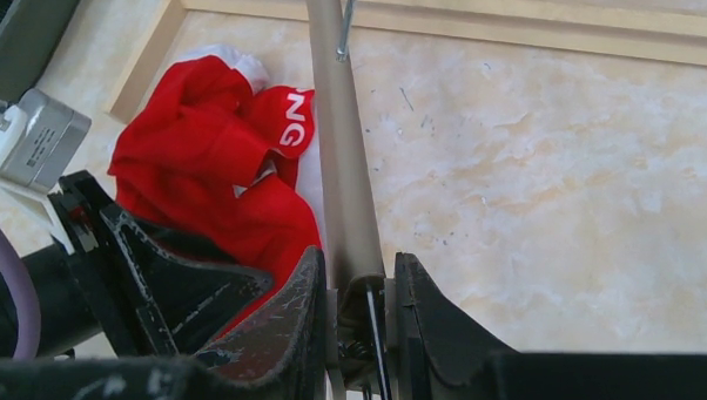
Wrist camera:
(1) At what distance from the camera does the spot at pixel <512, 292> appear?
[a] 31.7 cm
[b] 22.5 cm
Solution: a
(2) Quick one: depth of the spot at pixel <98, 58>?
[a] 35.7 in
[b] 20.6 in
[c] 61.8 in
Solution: b
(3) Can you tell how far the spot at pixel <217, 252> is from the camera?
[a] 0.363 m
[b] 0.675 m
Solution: a
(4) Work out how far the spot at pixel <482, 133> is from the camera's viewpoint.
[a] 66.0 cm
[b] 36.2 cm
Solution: b
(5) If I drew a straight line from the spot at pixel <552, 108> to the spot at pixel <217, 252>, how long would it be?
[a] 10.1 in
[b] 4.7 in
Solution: a
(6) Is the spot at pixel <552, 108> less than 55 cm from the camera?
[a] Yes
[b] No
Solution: a
